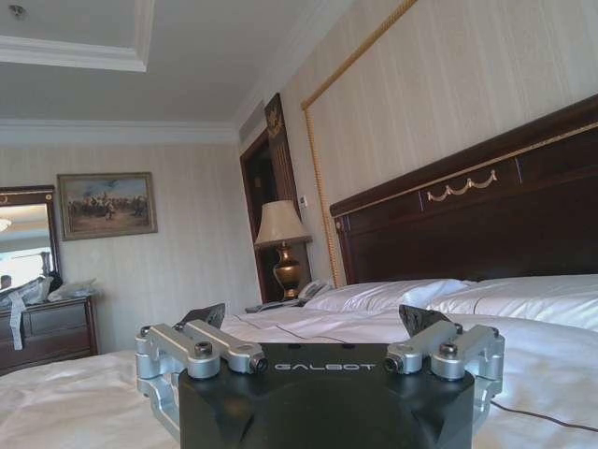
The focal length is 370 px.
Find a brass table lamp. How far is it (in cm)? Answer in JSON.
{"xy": [281, 228], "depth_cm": 263.6}
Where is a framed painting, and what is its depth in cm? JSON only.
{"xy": [103, 205], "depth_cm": 344.7}
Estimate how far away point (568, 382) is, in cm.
44.0
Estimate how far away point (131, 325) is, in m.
3.391
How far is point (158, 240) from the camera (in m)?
3.614
